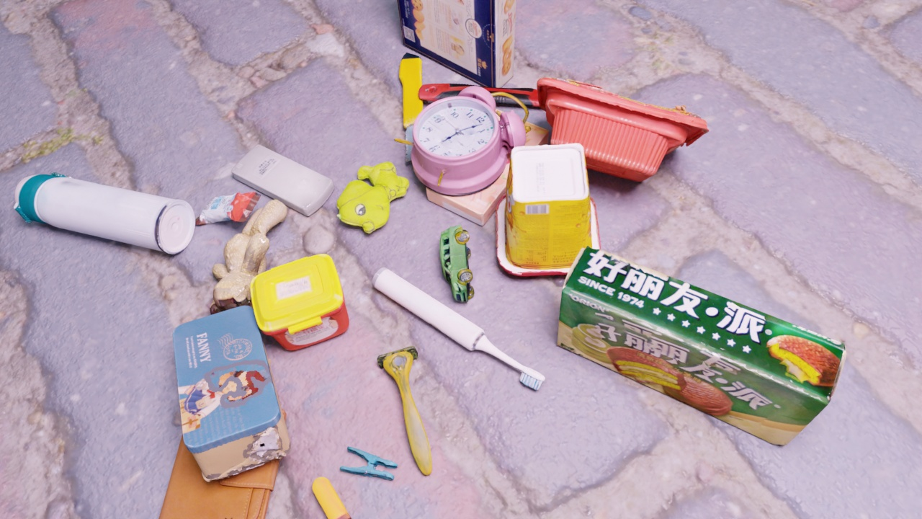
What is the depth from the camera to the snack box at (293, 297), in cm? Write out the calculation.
Edges: (255, 319), (342, 290)
Physical size across the line of sight ≈ 9.8 cm
Size in the image = √((342 − 255)² + (319 − 290)²) = 92 px
Focal length ≈ 660 px
Distance = focal length × physical size / size in the image = 660 × 9.8 / 92 = 70.3 cm
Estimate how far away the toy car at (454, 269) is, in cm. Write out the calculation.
Edges: (452, 226), (459, 302)
Physical size across the line of sight ≈ 8.5 cm
Size in the image = √((459 − 452)² + (302 − 226)²) = 76 px
Distance = focal length × physical size / size in the image = 660 × 8.5 / 76 = 73.8 cm
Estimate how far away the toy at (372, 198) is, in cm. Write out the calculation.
Edges: (392, 163), (350, 225)
Physical size across the line of sight ≈ 9.2 cm
Size in the image = √((392 − 350)² + (225 − 163)²) = 75 px
Distance = focal length × physical size / size in the image = 660 × 9.2 / 75 = 81.0 cm
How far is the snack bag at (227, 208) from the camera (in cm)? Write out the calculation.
Edges: (195, 223), (259, 195)
Physical size across the line of sight ≈ 8.5 cm
Size in the image = √((259 − 195)² + (223 − 195)²) = 70 px
Distance = focal length × physical size / size in the image = 660 × 8.5 / 70 = 80.1 cm
